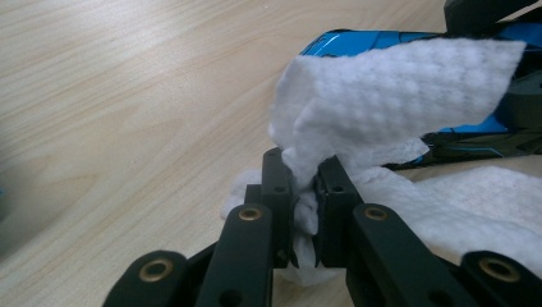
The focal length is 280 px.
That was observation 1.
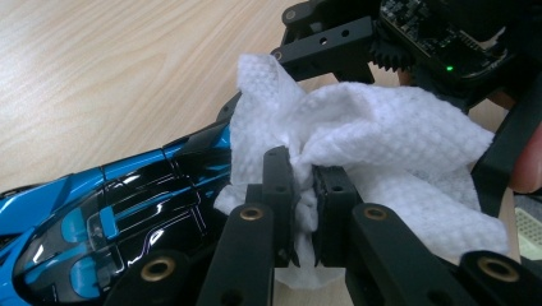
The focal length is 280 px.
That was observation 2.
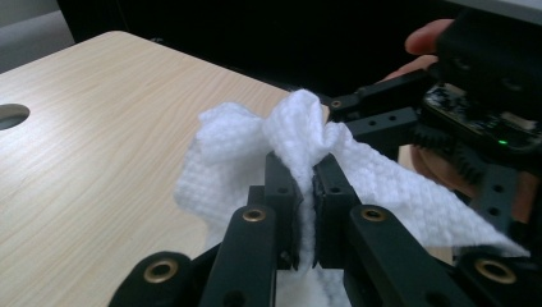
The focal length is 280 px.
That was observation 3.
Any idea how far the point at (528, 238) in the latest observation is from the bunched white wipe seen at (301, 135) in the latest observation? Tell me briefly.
Around 99 millimetres.

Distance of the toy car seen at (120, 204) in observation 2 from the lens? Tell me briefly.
It's roughly 95 millimetres from the lens.

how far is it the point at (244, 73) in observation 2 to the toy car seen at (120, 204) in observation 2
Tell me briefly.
Roughly 64 millimetres in a straight line.

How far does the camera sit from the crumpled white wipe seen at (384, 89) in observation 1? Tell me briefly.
Approximately 66 millimetres.

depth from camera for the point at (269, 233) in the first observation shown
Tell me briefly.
I'd estimate 54 millimetres.

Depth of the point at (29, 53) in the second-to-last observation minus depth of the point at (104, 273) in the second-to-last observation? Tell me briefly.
84 millimetres farther.

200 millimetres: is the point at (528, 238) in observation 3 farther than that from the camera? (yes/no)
no

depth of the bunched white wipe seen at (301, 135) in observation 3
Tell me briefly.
Close to 95 millimetres.

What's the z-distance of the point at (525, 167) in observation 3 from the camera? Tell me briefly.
The point at (525, 167) in observation 3 sits about 113 millimetres away.

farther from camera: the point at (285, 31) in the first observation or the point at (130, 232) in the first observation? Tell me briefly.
Farther: the point at (285, 31) in the first observation

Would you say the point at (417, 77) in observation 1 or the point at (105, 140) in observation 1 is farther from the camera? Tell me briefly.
The point at (105, 140) in observation 1 is more distant.

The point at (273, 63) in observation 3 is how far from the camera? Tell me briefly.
898 millimetres from the camera.

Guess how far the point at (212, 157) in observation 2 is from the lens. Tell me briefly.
About 104 millimetres from the camera.

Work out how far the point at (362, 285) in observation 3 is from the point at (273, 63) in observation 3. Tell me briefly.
approx 893 millimetres

